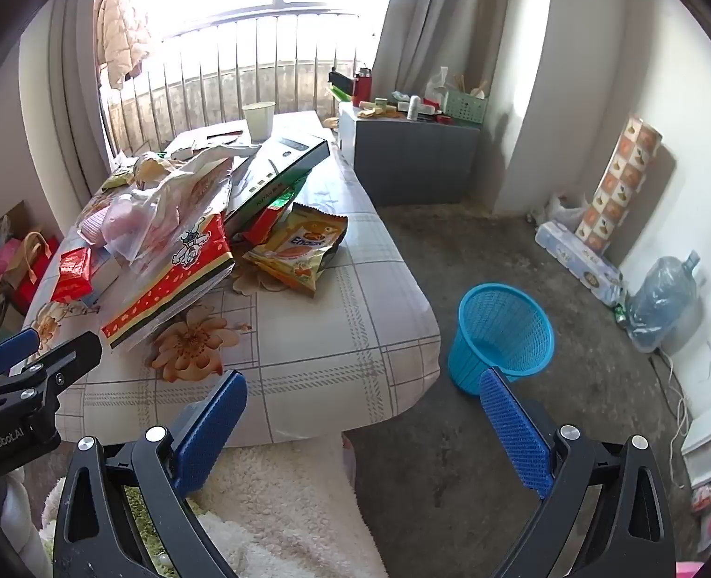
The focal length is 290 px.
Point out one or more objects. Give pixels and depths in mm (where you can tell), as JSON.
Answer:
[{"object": "grey cabinet", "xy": [414, 160], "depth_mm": 1077}, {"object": "blue mesh waste basket", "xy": [502, 335]}, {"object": "yellow snack packet", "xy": [297, 249], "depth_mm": 290}, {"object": "water jug", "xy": [661, 305]}]

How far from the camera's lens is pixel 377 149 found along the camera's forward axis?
1.015 meters

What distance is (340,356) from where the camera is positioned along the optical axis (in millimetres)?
227

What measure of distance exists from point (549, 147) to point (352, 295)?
4.405ft

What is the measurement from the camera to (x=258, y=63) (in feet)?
5.046

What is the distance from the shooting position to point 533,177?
112.1 centimetres

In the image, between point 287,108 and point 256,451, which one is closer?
point 256,451

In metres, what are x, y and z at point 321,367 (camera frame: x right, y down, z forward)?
(-0.027, 0.062, 0.220)

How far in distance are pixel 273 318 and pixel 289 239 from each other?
0.101 m

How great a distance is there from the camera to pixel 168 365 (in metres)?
0.205

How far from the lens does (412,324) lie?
0.811ft

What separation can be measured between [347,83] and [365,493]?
184.4 centimetres

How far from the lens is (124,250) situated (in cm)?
25.2

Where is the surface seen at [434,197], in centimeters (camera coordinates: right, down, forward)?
(36.1, -42.3, 124.4)

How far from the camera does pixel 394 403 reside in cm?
22.1

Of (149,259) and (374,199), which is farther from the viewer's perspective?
(374,199)

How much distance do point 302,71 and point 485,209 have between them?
1.674 m

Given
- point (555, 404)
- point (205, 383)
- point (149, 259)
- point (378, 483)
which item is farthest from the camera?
point (555, 404)
